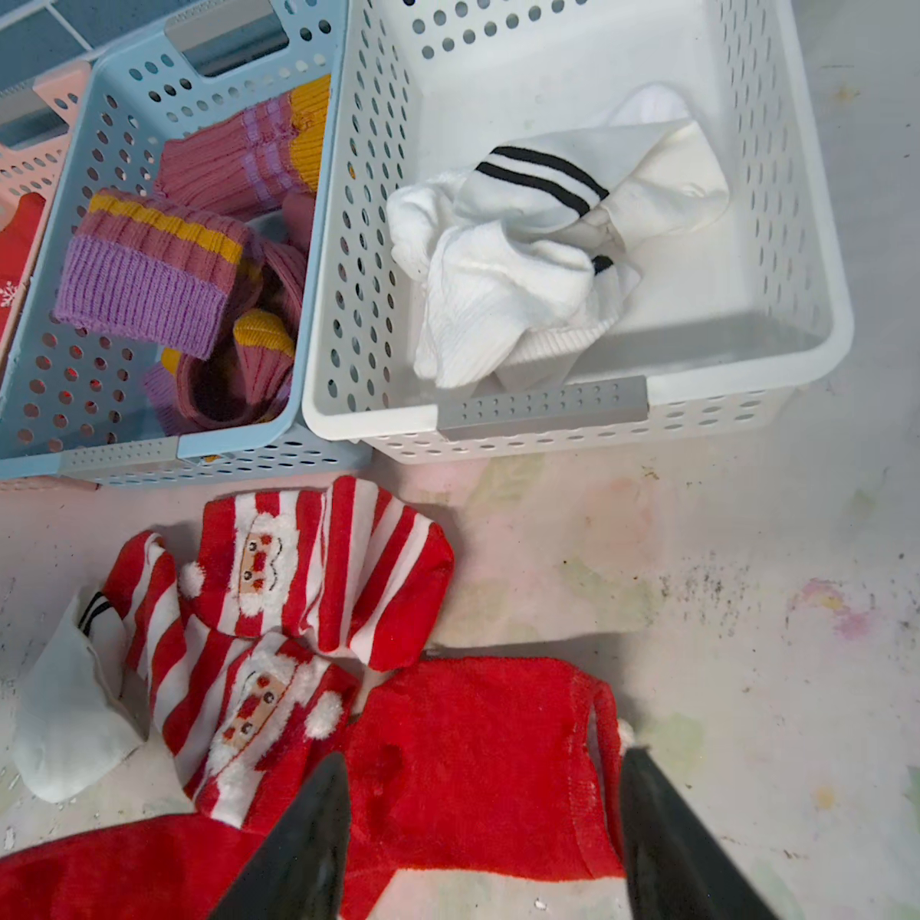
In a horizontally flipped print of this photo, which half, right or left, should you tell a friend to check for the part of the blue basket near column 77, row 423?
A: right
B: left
A
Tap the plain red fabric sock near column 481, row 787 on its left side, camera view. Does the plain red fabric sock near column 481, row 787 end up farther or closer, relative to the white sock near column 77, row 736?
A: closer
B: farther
B
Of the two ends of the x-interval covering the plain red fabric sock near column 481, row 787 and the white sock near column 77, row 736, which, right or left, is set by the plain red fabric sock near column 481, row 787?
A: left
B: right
B
